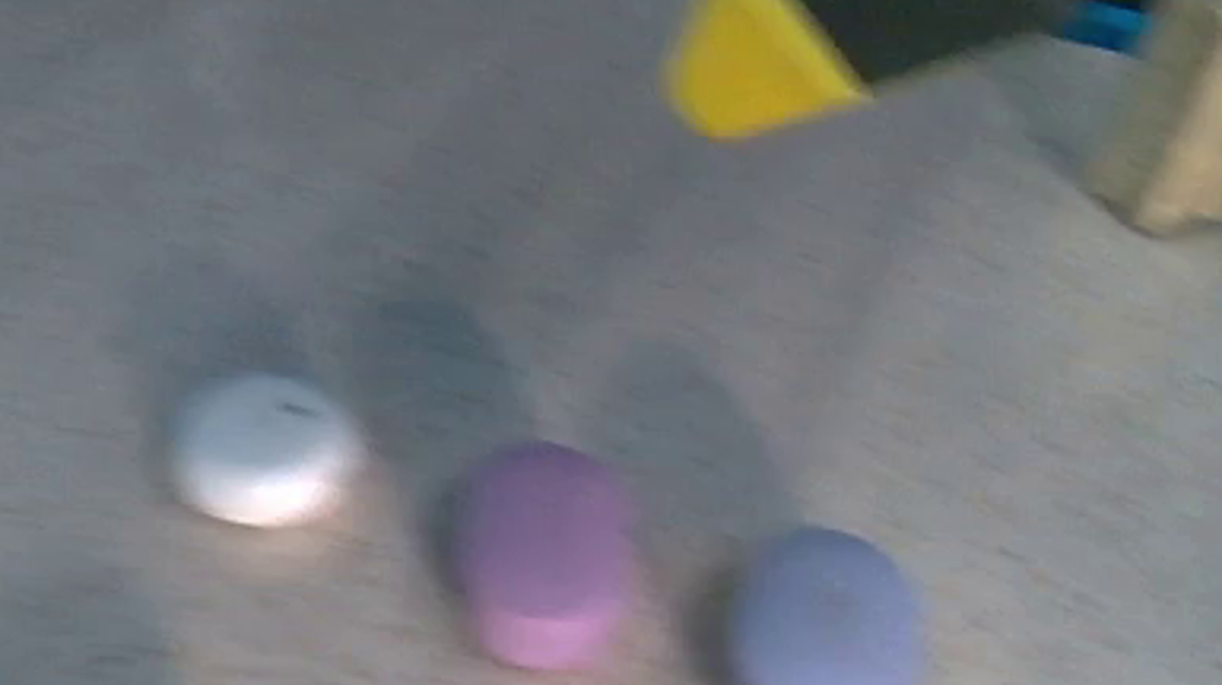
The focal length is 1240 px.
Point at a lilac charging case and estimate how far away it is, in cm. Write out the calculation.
Location: (541, 543)
Edges: (455, 556), (630, 556)
Span in the image = 630 - 455 = 175 px
Actual span ~ 4.2 cm
Depth = focal length * actual span / span in the image = 1240 * 4.2 / 175 = 29.8 cm
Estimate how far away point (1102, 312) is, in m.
0.416
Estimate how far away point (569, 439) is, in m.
0.361
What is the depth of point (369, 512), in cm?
33.8
